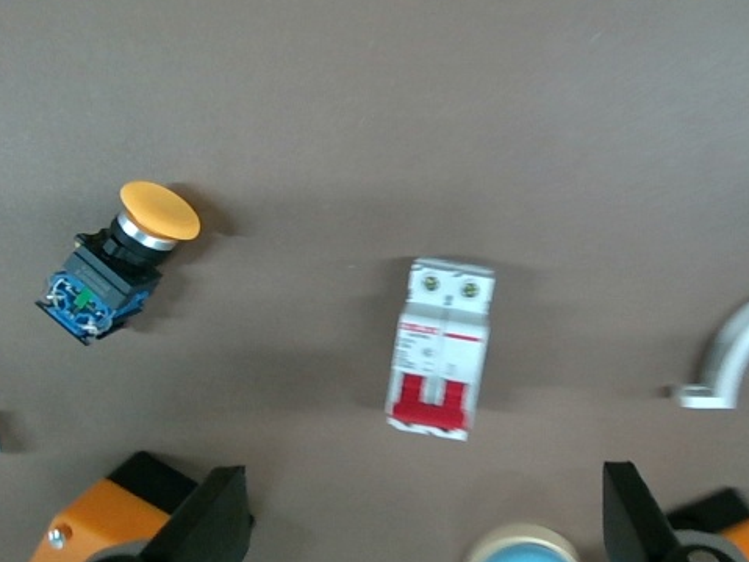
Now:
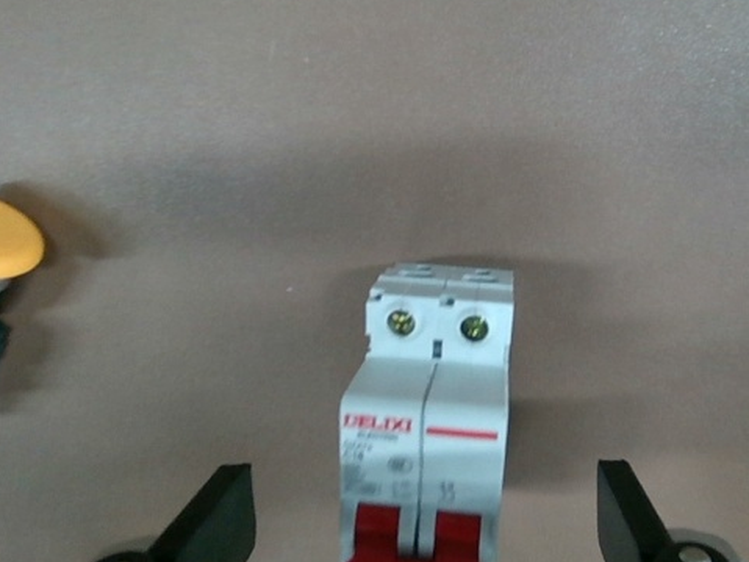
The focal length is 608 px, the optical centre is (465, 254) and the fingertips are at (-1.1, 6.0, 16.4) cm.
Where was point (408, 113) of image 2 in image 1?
[436, 170]
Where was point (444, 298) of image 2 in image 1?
[455, 272]
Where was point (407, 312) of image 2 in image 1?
[435, 278]
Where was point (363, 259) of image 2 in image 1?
[400, 252]
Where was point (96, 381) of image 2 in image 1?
[212, 315]
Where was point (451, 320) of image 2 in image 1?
[459, 284]
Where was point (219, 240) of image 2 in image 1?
[310, 232]
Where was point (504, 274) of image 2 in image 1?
[486, 267]
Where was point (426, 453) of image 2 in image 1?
[443, 347]
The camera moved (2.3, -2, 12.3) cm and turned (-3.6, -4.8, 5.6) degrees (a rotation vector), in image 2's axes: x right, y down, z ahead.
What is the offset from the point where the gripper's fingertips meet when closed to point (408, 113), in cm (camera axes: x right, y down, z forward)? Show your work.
Match in image 1: (436, 170)
Lens distortion: small
With the camera's turn undone = (436, 170) rotated by (3.6, 4.8, -5.6) degrees = (477, 132)
Shift in x = 477 - 408 = 69 px
Pixels from centre = 477 - 465 = 12 px
Depth = (focal length × move right - pixels from centre × move ahead) / shift = (608 × 2.3 - 12 × 12.3) / 69 = (1398.4 - 147.6) / 69 = 1250.8 / 69 = 18.1 cm
Right of the camera = (x - centre x) × depth / focal length = (408 - 465) × 18.1 / 608 = -1.7 cm
Down from the camera = (y - centre y) × depth / focal length = (113 - 254) × 18.1 / 608 = -4.2 cm
Offset = (right, down, depth) - fingertips = (-1.7, -4.2, 18.1) - (-1.1, 6.0, 16.4) = (-0.6, -10.2, 1.7) cm
Between the fingers? no
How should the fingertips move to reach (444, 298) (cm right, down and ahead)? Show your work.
Match in image 1: (455, 272)
Lens distortion: small
With the camera's turn undone = (455, 272) rotated by (3.6, 4.8, -5.6) degrees = (506, 232)
Shift in y = 232 - 298 = -66 px
Pixels from centre = 232 - 254 = -22 px
Depth = (focal length × move down - pixels from centre × move ahead) / shift = (608 × (-2) - (-22) × 12.3) / (-66) = (-1216 - (-270.6)) / (-66) = -945.4 / (-66) = 14.3 cm
Right of the camera = (x - centre x) × depth / focal length = (444 - 465) × 14.3 / 608 = -0.5 cm
Down from the camera = (y - centre y) × depth / focal length = (298 - 254) × 14.3 / 608 = 1.0 cm
Offset = (right, down, depth) - fingertips = (-0.5, 1.0, 14.3) - (-1.1, 6.0, 16.4) = (0.6, -5.0, -2.1) cm
Between the fingers? no
